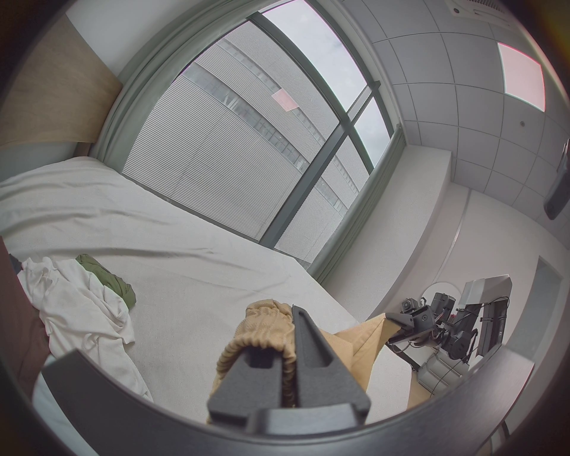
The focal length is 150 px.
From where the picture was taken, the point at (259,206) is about 1.40 m away.
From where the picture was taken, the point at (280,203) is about 1.51 m away.
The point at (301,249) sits 1.75 m from the camera.
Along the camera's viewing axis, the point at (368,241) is 1.90 m out.
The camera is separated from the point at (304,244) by 1.75 m.
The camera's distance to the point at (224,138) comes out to 1.01 m.
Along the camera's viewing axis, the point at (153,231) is 0.49 m out.
